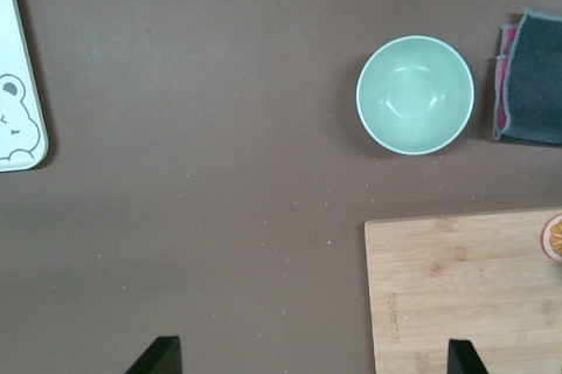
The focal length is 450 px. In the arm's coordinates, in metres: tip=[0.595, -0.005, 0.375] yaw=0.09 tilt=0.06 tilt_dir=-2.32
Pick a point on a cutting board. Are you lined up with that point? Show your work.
Cutting board: at (474, 300)
Spot straight below the gripper: (351, 186)
Gap right in the picture ≈ 0.147 m
Gap up in the picture ≈ -0.138 m
Picture right, in the arm's axes = (cos(yaw), sin(yaw)) = (cos(0.09), sin(0.09)) = (0.996, 0.090)
Picture up, in the arm's axes = (-sin(yaw), cos(yaw)) = (-0.090, 0.996)
Move = gap right × picture right + gap up × picture up = 0.147 × (0.996, 0.090) + (-0.138) × (-0.090, 0.996) = (0.159, -0.124) m
New position = tip + move = (0.595, -0.005) + (0.159, -0.124) = (0.754, -0.129) m
Length of the move = √(0.159² + (-0.124)²) = 0.202 m
Lined up (within 0.02 m)? 0.202 ≥ 0.02, so no
